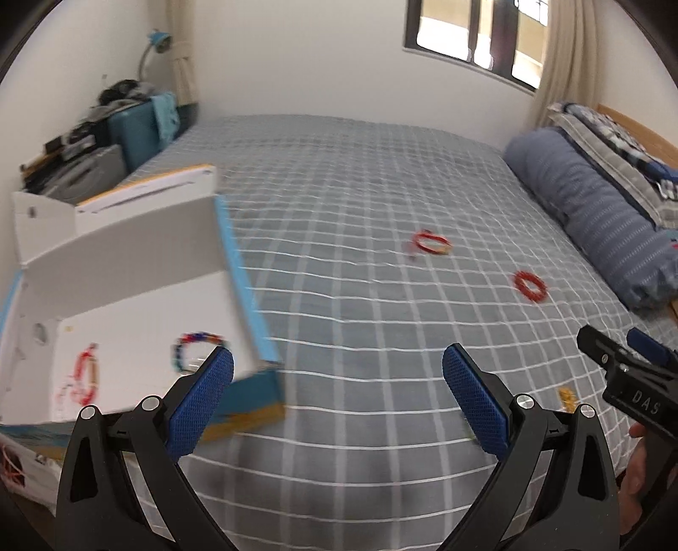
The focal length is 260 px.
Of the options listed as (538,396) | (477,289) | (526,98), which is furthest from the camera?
(526,98)

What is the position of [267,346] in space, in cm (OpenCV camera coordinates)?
(-4.2, 4.1, 14.8)

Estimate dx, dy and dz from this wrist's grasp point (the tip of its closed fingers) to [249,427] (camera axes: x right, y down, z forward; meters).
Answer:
(-0.078, 0.098, 0.066)

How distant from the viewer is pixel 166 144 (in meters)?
0.819

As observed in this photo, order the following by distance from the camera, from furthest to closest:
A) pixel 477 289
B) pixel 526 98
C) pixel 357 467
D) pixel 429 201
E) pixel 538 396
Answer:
pixel 526 98 > pixel 429 201 > pixel 477 289 > pixel 538 396 > pixel 357 467

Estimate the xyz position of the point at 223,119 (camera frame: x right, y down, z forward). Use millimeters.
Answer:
(-530, -741, 965)

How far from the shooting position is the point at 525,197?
2.441ft

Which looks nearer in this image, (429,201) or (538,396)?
(538,396)

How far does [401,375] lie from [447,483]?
12.9 cm

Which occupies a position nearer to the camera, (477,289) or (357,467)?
(357,467)

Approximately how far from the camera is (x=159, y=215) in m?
0.249

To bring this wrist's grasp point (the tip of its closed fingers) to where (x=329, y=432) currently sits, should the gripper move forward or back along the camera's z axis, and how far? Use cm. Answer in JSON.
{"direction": "forward", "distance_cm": 8.0}

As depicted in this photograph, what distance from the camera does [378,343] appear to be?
0.284m

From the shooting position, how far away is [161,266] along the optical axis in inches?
11.42

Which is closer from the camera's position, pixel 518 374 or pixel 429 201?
pixel 518 374

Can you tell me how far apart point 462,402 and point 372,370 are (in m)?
0.179

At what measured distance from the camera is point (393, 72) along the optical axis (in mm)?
851

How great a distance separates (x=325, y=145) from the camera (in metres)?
0.828

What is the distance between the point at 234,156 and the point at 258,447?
2.722 ft

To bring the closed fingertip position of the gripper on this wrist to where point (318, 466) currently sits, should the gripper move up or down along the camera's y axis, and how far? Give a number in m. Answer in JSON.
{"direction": "down", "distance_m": 0.130}

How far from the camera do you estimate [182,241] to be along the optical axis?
0.941ft

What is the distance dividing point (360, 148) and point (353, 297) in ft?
2.295

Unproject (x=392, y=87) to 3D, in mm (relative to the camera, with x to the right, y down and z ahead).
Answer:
(244, -835, 902)

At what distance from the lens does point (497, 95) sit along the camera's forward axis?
2.700 ft

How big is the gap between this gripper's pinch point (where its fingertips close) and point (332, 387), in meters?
0.135

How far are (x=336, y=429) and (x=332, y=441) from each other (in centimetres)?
1.2

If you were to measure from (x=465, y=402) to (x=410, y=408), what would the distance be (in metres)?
0.168
